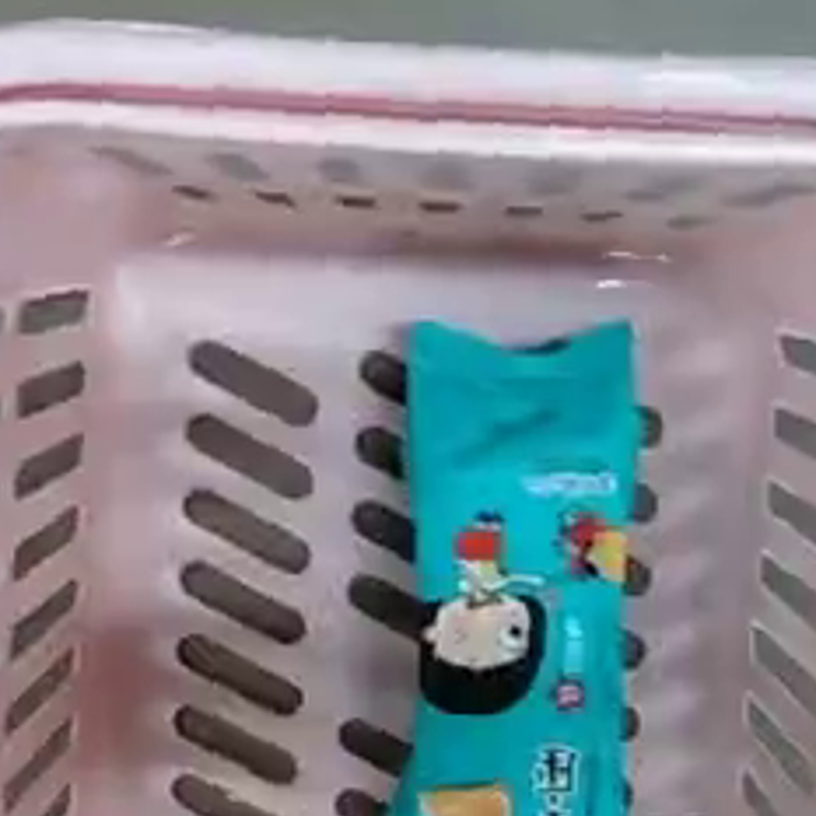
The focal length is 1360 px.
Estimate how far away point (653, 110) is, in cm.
16.7
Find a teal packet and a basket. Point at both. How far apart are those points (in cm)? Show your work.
Teal packet: pixel (523, 436), depth ≈ 29.5 cm
Basket: pixel (57, 604), depth ≈ 30.3 cm
Gap in the image plane ≈ 10.9 cm
Depth gap = 30.3 − 29.5 = 0.8 cm
Distance = √(gap in the image plane² + depth gap²) = √(10.9² + 0.8²) = 10.9 cm
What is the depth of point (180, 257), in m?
0.324
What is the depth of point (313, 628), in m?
0.333
